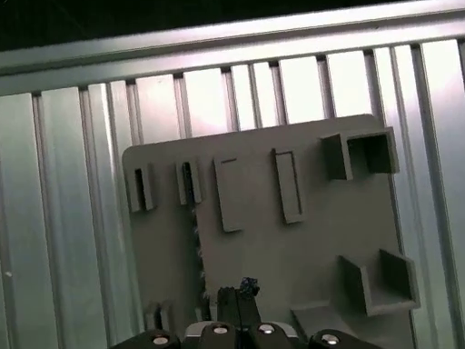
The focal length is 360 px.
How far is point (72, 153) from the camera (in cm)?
29.3
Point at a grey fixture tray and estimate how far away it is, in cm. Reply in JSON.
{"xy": [290, 203], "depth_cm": 27.5}
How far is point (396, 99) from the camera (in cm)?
29.6
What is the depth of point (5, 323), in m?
0.286
